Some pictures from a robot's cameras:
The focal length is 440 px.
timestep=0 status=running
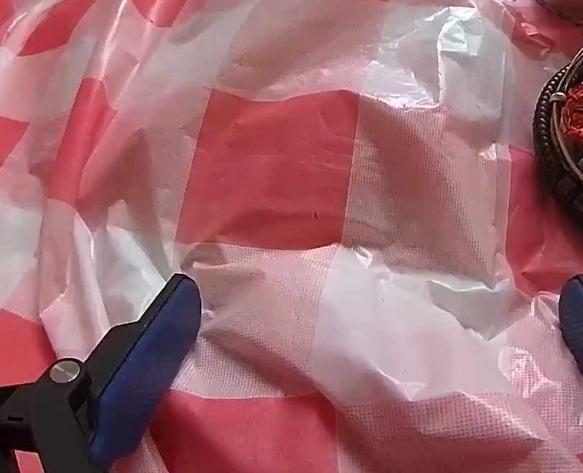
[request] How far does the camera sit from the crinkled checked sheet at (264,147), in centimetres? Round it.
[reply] Approximately 14 cm.
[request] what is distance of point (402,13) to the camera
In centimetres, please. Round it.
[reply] Approximately 16 cm.
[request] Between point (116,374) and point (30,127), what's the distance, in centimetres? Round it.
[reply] Approximately 18 cm.
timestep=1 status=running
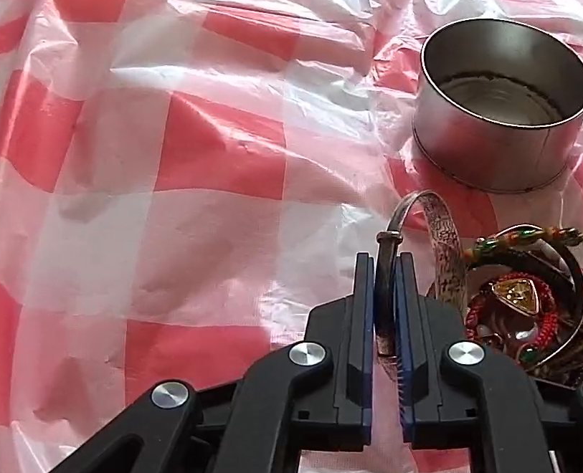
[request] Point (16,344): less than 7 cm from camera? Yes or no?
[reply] No.
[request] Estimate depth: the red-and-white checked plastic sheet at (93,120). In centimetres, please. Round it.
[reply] Approximately 20 cm.
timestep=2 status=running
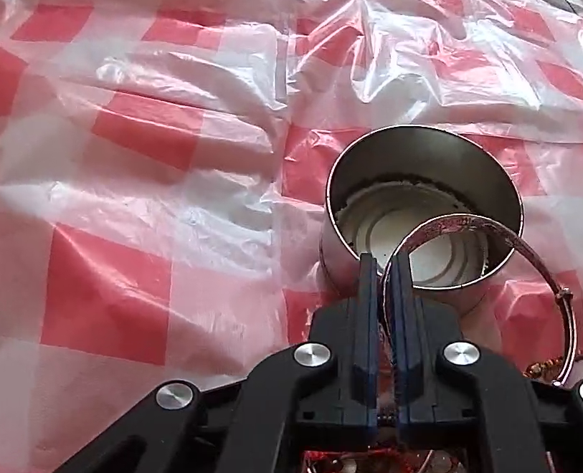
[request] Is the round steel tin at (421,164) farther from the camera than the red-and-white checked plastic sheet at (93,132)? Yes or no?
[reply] Yes.
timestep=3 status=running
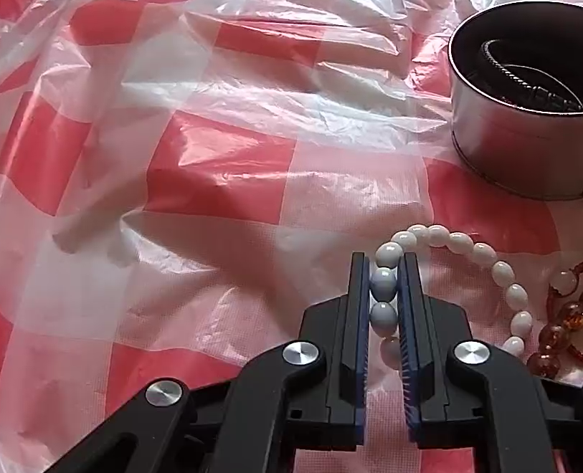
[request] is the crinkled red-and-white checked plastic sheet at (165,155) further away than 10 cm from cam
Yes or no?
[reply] Yes.
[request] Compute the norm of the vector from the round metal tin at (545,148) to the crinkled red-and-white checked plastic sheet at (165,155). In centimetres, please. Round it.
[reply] Approximately 15 cm.
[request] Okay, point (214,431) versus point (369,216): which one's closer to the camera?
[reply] Point (214,431).
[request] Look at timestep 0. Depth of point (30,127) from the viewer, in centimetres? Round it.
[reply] Approximately 20 cm.
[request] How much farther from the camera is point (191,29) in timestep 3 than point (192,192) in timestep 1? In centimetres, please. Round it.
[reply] 4 cm.
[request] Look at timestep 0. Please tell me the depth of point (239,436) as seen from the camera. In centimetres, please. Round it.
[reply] Approximately 10 cm.
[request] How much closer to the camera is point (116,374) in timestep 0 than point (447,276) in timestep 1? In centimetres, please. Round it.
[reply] 8 cm.
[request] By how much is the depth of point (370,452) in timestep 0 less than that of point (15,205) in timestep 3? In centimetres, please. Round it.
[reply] 9 cm.
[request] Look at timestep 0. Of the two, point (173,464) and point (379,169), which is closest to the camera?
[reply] Point (173,464).
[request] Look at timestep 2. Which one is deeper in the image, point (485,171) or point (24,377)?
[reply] Point (485,171).
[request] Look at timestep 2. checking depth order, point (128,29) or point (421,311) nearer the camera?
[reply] Point (421,311).
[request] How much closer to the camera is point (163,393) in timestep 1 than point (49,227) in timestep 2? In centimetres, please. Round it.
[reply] 10 cm.
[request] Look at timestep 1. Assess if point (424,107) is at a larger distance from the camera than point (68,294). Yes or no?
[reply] Yes.
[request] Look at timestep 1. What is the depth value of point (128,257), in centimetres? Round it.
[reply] Approximately 17 cm.
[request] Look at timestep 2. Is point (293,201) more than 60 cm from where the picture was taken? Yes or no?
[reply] No.
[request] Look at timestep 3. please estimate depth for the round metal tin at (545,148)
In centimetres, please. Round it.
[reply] Approximately 15 cm.
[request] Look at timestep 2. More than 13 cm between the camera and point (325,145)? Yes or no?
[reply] Yes.
